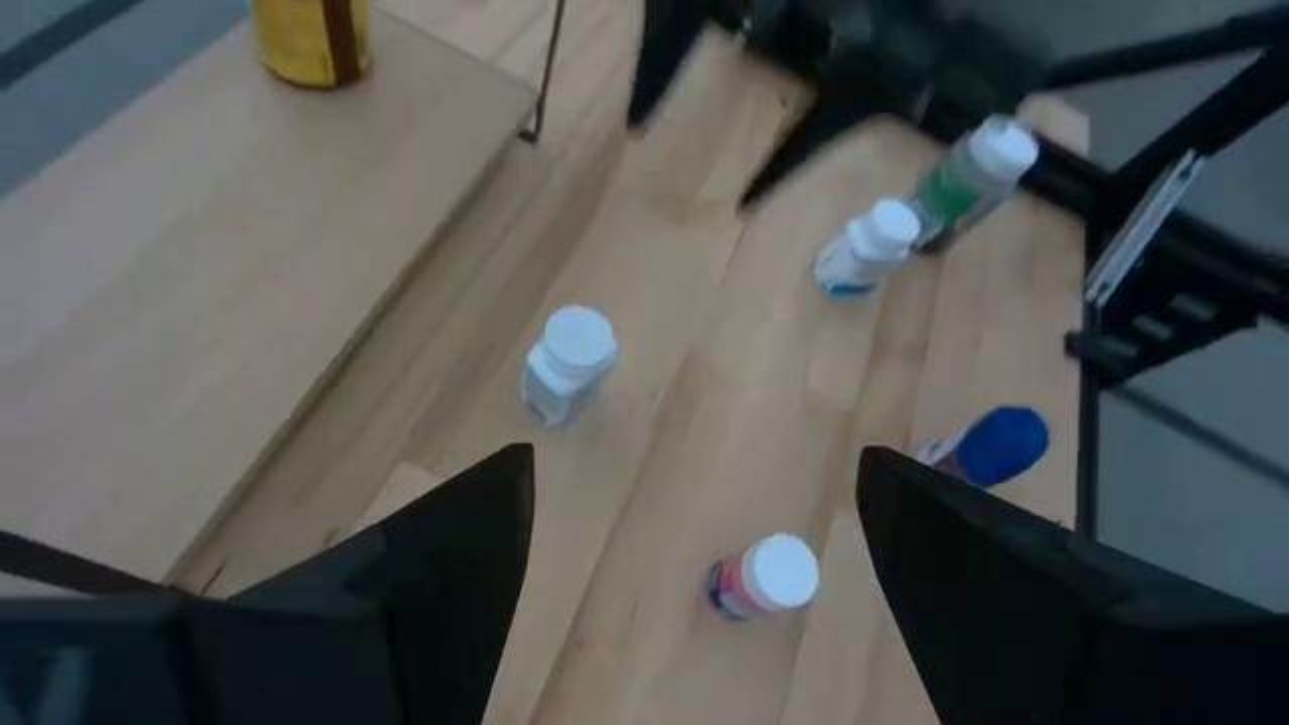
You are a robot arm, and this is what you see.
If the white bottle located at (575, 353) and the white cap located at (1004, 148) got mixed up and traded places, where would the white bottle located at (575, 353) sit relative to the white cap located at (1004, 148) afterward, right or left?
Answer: Right.
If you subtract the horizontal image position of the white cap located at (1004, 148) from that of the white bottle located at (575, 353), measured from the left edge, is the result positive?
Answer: No.
